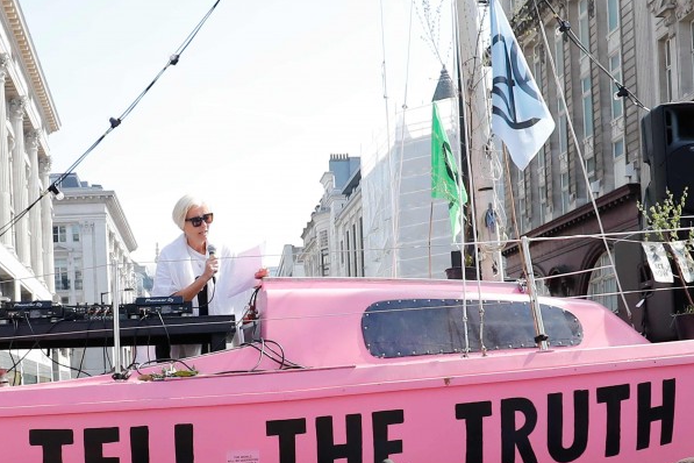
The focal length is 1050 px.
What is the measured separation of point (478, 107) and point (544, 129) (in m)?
0.80

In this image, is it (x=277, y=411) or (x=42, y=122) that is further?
(x=42, y=122)

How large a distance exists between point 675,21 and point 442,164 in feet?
51.7

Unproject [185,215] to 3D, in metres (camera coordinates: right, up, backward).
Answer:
(-1.42, 0.14, -9.18)

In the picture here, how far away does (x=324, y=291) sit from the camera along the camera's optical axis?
8143 mm

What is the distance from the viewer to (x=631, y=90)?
106 ft

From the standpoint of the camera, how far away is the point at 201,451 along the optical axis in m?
7.34

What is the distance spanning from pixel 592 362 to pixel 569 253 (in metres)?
17.7

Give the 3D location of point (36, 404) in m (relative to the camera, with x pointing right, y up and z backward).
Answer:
(-2.19, -1.22, -7.23)

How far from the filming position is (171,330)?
816cm

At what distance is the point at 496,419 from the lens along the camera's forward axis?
763 centimetres

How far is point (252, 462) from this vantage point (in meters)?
7.38

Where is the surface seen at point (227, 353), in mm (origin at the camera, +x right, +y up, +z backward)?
(-887, -900, -7727)

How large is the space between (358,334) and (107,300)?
297 centimetres

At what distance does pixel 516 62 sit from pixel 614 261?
2.55 meters

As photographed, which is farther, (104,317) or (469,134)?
(469,134)

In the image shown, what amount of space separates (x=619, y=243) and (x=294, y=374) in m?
4.04

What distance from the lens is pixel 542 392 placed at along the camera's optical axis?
25.3 ft

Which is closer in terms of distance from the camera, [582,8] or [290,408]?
[290,408]

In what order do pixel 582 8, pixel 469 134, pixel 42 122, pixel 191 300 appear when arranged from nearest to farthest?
1. pixel 191 300
2. pixel 469 134
3. pixel 582 8
4. pixel 42 122

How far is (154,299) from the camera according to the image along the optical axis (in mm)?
8304

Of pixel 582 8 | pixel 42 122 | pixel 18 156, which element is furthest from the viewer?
pixel 42 122

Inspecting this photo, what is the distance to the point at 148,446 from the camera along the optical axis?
7307 millimetres
